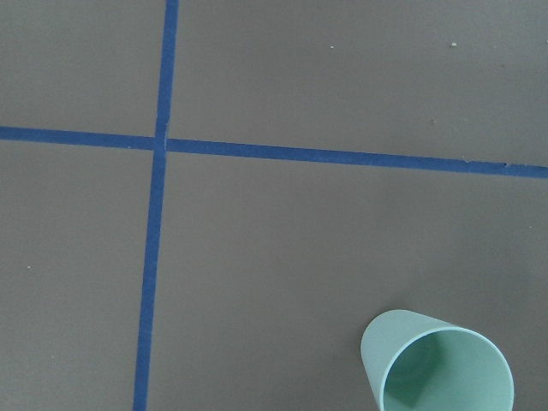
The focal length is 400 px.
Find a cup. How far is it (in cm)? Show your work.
Location: (463, 377)
Opposite edges: (363, 360), (505, 360)
Apparent span = 505 - 363 = 142 px
Real span ≈ 8.5 cm
Depth = focal length * real span / apparent span = 400 * 8.5 / 142 = 23.9 cm
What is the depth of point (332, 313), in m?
0.301
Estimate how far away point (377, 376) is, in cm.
23.4
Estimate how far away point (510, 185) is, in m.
0.307
